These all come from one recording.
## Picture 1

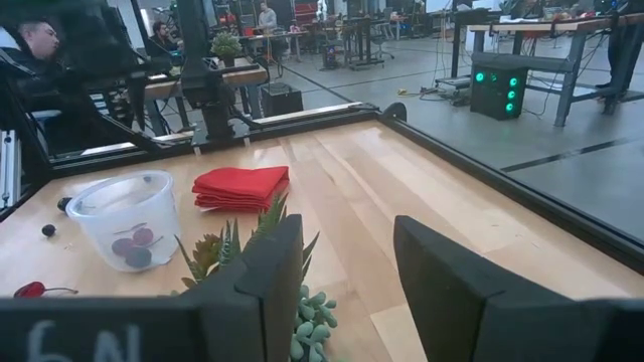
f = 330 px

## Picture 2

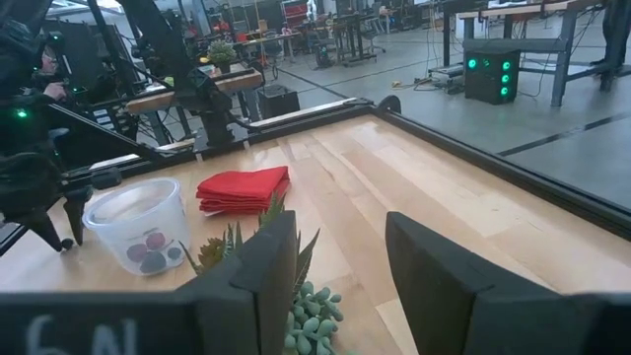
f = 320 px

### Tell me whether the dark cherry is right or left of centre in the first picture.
left

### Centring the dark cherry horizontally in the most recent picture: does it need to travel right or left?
right

